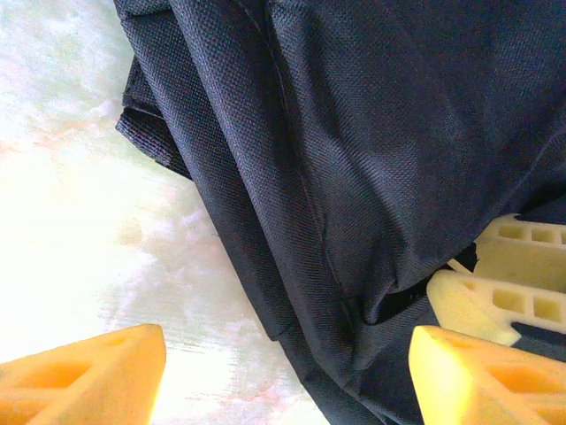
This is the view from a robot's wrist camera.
From the lens, the point at [238, 143] is about 11.9 centimetres away.
Along the camera's viewing axis, the point at [298, 189] is 13.5 centimetres out.
When the point at [242, 404] and the point at [40, 65] are compared by camera distance, the farther is the point at [242, 404].
Looking through the camera, the point at [210, 266] is about 18.4 centimetres away.
The distance between the lens and the point at [518, 120] is 14.5 centimetres.
